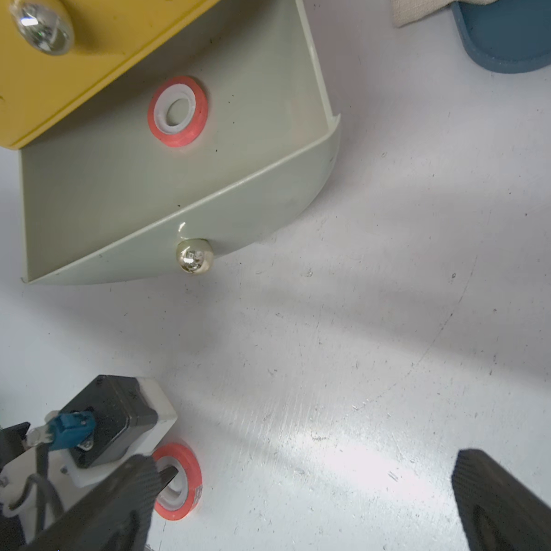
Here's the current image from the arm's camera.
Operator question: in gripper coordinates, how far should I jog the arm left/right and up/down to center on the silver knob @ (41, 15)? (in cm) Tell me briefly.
Shift 10.7 cm to the left and 12.4 cm up.

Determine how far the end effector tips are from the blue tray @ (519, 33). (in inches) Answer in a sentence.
Right now, the blue tray @ (519, 33) is 9.9 in from the gripper tips.

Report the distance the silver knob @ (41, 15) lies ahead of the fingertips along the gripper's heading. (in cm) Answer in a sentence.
Along the gripper's pointing direction, the silver knob @ (41, 15) lies ahead of the fingertips by 10.1 cm.

